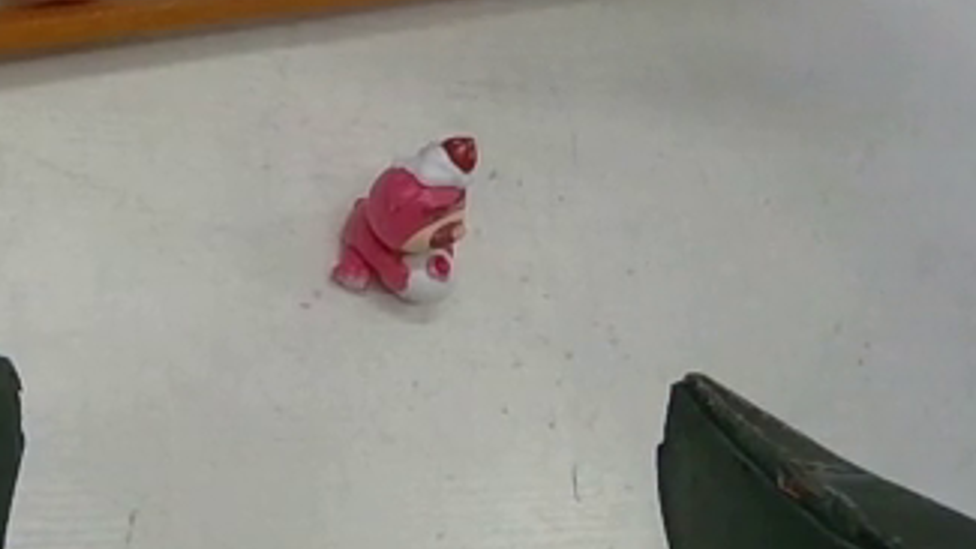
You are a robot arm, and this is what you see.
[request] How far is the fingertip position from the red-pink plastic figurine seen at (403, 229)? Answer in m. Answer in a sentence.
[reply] I'd put it at 0.252 m.
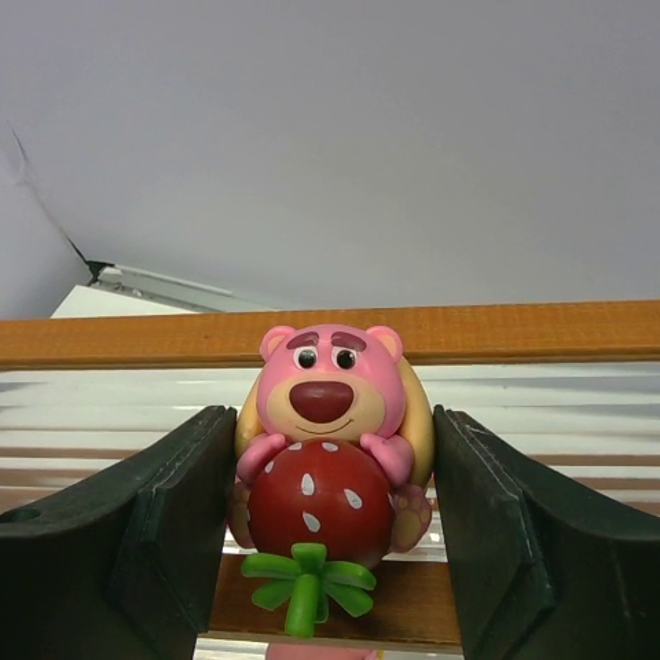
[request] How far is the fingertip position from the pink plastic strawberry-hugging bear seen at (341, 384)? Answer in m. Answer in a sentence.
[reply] I'd put it at 0.028 m.
